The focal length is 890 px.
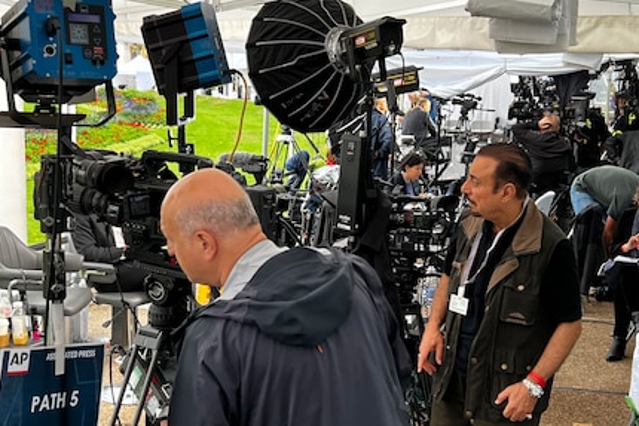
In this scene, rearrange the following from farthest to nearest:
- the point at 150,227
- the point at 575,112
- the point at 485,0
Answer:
the point at 575,112 > the point at 485,0 > the point at 150,227

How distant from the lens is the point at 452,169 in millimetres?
11096

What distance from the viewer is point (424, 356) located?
3.72 meters

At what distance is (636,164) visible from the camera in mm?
11453

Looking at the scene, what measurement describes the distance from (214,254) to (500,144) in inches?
70.1

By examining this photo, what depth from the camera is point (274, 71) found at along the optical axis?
3.80 m

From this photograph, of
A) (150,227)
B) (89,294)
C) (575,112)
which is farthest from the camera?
(575,112)

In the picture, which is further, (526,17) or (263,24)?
(263,24)

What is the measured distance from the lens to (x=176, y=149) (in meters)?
3.24

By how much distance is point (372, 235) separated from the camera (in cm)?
367

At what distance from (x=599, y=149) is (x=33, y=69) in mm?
10989

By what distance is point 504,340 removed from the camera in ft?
10.9

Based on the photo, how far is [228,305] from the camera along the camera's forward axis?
1.89 metres

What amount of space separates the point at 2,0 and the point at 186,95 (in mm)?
3710

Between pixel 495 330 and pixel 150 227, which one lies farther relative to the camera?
pixel 495 330

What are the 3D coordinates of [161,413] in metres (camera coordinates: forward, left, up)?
(3.47, 0.62, -0.79)

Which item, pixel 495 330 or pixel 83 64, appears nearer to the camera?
pixel 83 64

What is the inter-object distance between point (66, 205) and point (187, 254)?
0.62 m

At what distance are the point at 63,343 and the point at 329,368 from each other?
794 mm

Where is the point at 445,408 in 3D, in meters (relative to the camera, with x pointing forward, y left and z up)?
(3.57, -0.50, -0.79)

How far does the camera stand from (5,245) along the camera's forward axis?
608cm

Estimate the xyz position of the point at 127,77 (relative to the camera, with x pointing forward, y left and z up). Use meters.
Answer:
(9.91, 2.14, 1.50)

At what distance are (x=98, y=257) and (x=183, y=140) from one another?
3242 mm
